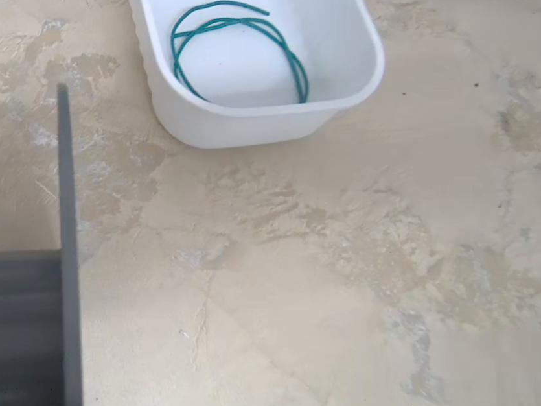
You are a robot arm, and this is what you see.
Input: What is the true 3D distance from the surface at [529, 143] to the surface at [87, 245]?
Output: ~39.1 cm
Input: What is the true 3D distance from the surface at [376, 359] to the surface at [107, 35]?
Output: ~30.4 cm
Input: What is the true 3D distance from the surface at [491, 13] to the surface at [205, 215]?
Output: ~37.3 cm
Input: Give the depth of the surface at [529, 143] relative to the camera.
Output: ~47.2 cm
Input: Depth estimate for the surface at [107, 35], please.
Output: ~34.3 cm
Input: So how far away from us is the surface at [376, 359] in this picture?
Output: ~33.3 cm
